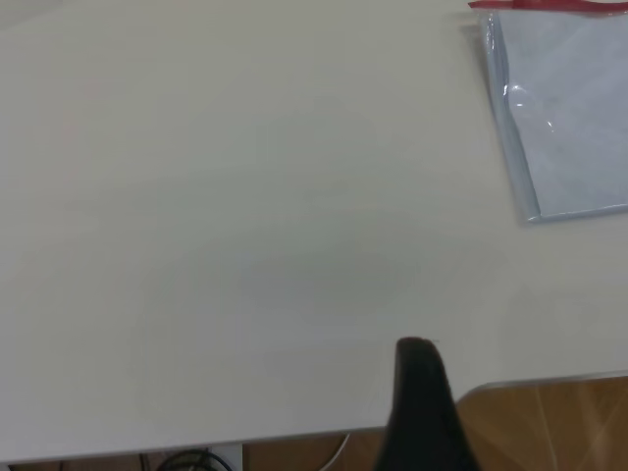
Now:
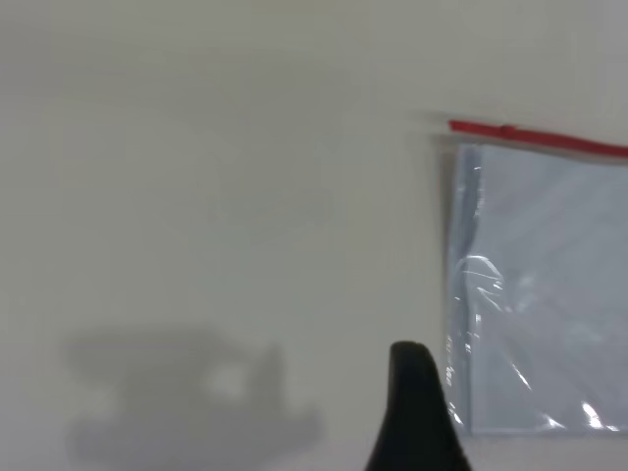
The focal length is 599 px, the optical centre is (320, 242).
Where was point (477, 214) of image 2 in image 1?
[506, 59]
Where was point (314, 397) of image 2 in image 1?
[400, 208]
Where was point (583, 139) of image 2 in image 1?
out of view
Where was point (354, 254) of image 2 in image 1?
[411, 106]
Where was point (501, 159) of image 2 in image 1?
[518, 20]
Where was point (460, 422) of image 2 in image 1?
[530, 208]
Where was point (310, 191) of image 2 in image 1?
[366, 71]
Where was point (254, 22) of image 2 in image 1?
out of view
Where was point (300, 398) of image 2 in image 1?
[389, 210]
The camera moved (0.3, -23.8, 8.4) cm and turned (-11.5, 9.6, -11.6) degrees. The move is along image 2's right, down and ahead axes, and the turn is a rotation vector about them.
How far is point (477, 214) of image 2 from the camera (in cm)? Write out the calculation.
In image 1: (506, 59)
Lens distortion: small
Without the rotation = (506, 59) rotated by (11.5, -9.6, 11.6) degrees = (457, -37)
Disparity in y = -37 - 214 = -251 px
Pixels from centre = -37 - 242 = -279 px
Depth = (focal length * move down - pixels from centre * move ahead) / disparity = (599 * (-23.8) - (-279) * 8.4) / (-251) = (-14256.2 - (-2343.6)) / (-251) = -11912.6 / (-251) = 47.5 cm
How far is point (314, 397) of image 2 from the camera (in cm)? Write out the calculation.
In image 1: (400, 208)
Lens distortion: small
Without the rotation = (400, 208) rotated by (11.5, -9.6, 11.6) degrees = (318, 93)
Disparity in y = 93 - 397 = -304 px
Pixels from centre = 93 - 242 = -149 px
Depth = (focal length * move down - pixels from centre * move ahead) / disparity = (599 * (-23.8) - (-149) * 8.4) / (-304) = (-14256.2 - (-1251.6)) / (-304) = -13004.6 / (-304) = 42.8 cm
